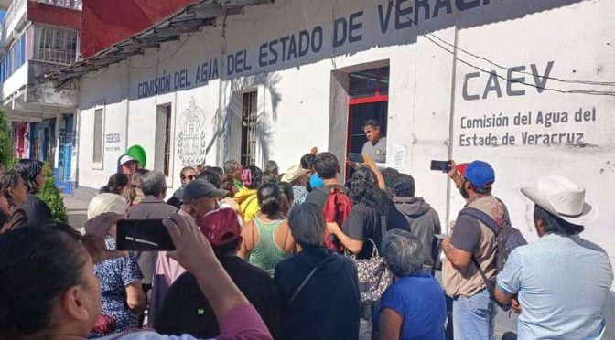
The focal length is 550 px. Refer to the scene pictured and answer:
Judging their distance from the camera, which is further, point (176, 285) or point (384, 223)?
point (384, 223)

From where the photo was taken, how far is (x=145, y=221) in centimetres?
152

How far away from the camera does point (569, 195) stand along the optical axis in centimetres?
275

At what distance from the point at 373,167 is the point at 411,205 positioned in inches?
27.0

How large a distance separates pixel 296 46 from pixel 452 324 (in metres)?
5.74

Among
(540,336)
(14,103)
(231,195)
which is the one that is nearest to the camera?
(540,336)

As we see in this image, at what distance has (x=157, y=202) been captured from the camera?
4.14 m

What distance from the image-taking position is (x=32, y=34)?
1875 cm

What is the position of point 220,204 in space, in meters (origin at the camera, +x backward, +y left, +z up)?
(-4.66, 0.75, -0.29)

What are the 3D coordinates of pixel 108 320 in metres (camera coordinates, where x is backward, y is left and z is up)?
(-2.67, 0.97, -0.74)

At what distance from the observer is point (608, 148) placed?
14.8ft

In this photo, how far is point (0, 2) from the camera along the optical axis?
23.9 metres

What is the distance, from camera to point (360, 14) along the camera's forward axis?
739 cm

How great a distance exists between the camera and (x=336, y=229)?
14.2 feet

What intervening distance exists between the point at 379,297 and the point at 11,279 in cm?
284

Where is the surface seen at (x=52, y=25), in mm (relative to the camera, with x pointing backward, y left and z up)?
(-19109, 8917, 5075)

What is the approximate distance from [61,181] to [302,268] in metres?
21.0

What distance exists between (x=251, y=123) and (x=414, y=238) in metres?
7.83

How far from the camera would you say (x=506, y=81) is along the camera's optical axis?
5.39 meters

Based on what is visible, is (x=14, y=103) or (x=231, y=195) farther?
(x=14, y=103)

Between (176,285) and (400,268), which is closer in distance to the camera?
(176,285)

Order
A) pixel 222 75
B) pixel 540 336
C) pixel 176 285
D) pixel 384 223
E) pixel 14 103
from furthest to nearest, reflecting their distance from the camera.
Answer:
1. pixel 14 103
2. pixel 222 75
3. pixel 384 223
4. pixel 540 336
5. pixel 176 285

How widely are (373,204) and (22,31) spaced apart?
20.4m
